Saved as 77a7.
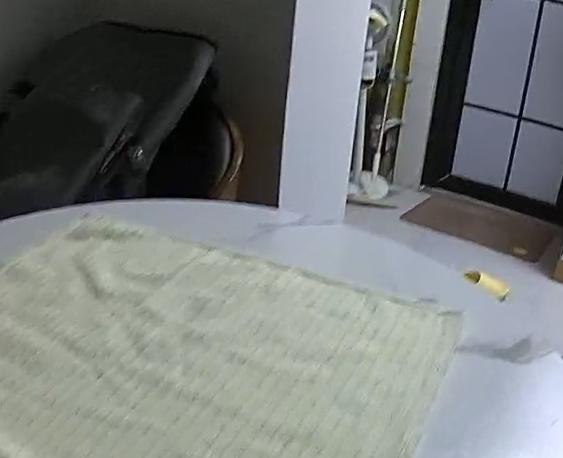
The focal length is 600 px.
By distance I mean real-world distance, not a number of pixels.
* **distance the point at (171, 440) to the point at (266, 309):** 135 mm
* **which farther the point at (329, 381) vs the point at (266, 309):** the point at (266, 309)
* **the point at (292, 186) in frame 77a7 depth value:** 1009 mm
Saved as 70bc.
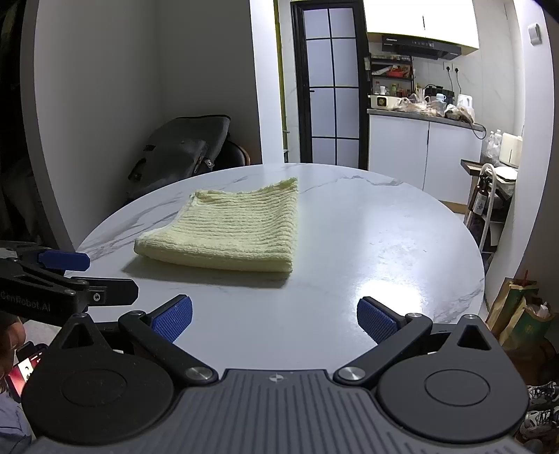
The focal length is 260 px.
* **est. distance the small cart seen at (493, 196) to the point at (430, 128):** 989 mm
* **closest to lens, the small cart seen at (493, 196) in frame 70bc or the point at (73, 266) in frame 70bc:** the point at (73, 266) in frame 70bc
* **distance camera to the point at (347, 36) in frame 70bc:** 1899 mm
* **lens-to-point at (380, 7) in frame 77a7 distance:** 2339 mm
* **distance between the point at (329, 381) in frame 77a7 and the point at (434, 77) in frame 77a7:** 2369 mm
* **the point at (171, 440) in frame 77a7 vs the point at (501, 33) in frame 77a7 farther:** the point at (501, 33) in frame 77a7
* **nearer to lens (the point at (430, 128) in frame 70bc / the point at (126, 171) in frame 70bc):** the point at (126, 171) in frame 70bc
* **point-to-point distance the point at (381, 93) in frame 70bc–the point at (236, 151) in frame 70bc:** 1750 mm
